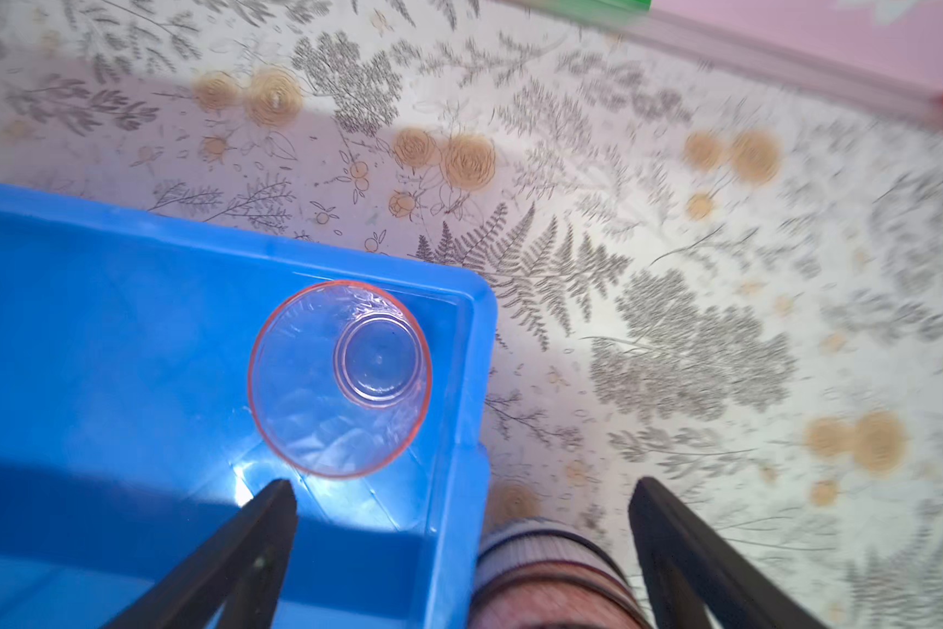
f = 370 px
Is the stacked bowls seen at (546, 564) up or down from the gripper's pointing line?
Down
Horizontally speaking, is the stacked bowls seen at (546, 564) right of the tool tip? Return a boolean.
True
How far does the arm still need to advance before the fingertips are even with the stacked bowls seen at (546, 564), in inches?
1.9 inches
